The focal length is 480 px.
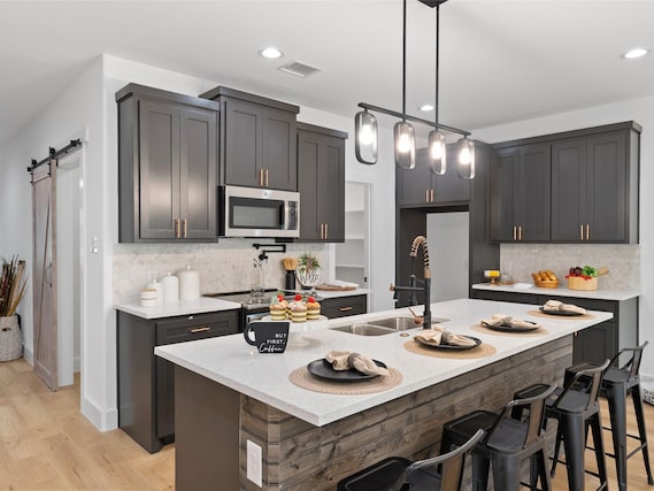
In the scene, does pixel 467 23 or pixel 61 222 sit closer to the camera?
pixel 467 23

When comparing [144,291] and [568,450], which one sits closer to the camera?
[568,450]

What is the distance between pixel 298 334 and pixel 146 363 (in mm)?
1310

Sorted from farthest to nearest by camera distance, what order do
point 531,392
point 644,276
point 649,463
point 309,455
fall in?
point 644,276 > point 649,463 > point 531,392 > point 309,455

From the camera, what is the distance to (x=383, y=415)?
1.92 metres

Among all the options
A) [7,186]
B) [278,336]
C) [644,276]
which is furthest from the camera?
[7,186]

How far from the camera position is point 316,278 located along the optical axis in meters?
4.79

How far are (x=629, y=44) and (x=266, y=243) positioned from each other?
3262mm

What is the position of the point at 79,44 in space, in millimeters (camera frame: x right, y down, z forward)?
(-1711, -1393, 3324)

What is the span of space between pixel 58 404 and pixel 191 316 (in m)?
1.83

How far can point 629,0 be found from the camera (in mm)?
2704

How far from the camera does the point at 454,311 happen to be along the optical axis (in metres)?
3.25

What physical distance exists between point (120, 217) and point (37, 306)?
2.42 metres

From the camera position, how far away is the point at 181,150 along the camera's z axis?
3.54 m

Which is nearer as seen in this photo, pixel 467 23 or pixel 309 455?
pixel 309 455

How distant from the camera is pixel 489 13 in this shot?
9.39ft

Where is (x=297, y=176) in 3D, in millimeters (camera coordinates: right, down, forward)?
(-271, -627, 4339)

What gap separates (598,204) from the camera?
4557mm

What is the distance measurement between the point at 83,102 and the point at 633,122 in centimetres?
483

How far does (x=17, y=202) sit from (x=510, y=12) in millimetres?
6039

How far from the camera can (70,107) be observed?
422cm

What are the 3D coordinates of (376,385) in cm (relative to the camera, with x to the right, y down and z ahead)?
(17, 47, 160)

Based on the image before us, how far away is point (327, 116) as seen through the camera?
202 inches
